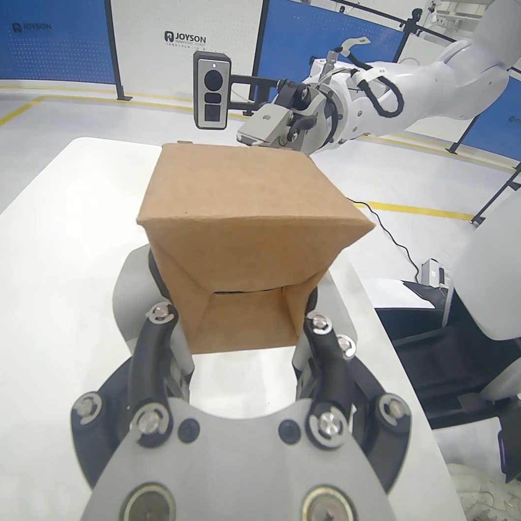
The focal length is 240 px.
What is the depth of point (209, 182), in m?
0.086
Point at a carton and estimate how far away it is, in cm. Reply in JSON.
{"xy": [240, 197], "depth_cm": 7.9}
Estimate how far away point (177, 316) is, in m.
0.088
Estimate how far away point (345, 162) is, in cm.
227.2
